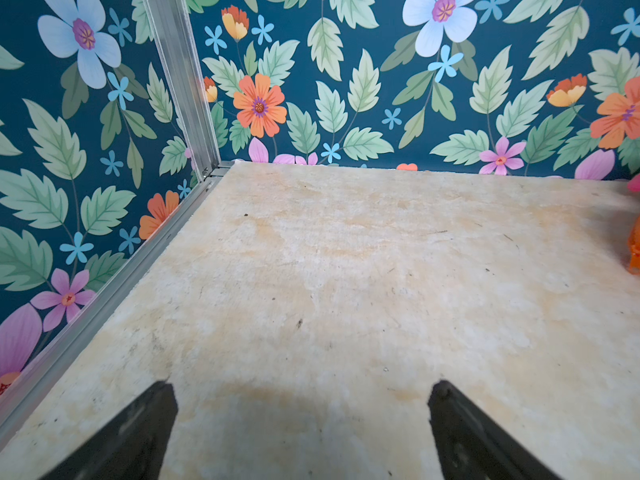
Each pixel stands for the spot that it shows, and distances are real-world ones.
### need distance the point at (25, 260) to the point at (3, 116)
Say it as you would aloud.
Four inches.

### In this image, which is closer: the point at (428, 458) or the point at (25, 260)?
The point at (428, 458).

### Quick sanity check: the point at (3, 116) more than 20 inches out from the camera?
No.

